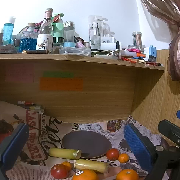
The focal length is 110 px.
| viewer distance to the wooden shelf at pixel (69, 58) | 298 mm. |
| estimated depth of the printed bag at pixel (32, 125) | 386 mm. |
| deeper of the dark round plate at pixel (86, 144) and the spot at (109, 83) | The spot at (109, 83). |
